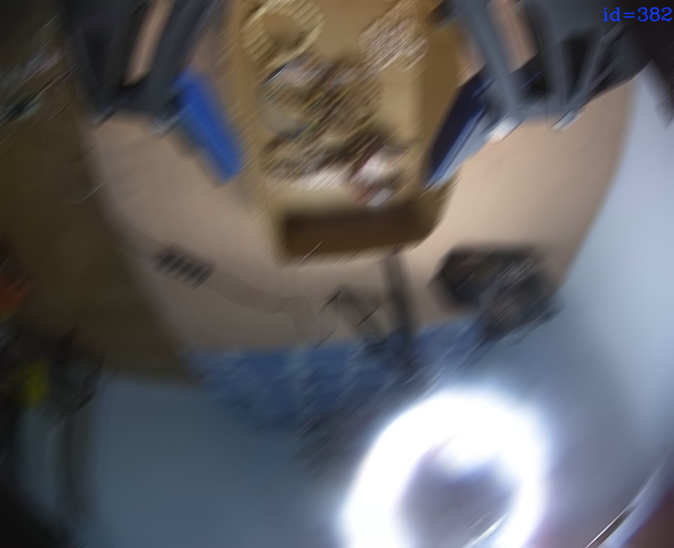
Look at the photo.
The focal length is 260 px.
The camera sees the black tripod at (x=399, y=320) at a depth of 32.4 cm.
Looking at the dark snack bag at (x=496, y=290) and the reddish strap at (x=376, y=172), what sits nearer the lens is the reddish strap.
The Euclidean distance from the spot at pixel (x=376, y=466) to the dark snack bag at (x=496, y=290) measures 32.2 cm.
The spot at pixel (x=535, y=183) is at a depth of 32.0 cm.
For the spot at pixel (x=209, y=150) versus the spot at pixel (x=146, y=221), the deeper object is the spot at pixel (x=146, y=221).
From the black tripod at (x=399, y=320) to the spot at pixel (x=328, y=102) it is 26.8 cm.
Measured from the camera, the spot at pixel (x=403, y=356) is 30.3 cm away.
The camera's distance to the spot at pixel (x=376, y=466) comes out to 17.9 cm.
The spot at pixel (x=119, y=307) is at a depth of 81.4 cm.
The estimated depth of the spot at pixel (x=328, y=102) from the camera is 21.0 cm.
